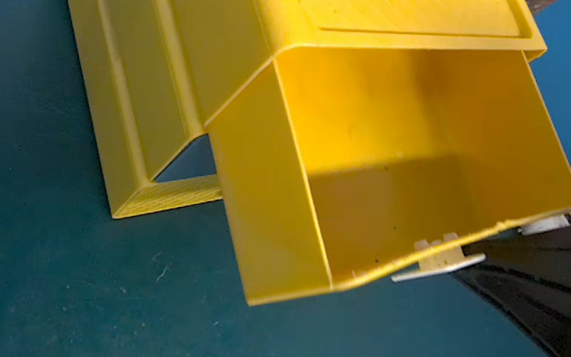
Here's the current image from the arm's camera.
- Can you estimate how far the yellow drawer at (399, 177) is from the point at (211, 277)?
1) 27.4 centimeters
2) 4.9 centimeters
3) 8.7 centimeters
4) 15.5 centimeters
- 4)
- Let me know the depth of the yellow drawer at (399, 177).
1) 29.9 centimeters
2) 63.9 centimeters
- 1)
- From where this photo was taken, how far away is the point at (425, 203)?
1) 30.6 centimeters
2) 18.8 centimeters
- 1)
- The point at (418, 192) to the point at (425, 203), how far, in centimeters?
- 0.8 centimeters
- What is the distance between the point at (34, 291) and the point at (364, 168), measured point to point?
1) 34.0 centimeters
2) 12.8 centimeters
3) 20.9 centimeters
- 3)
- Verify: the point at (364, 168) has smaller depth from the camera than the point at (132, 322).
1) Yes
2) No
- 1)
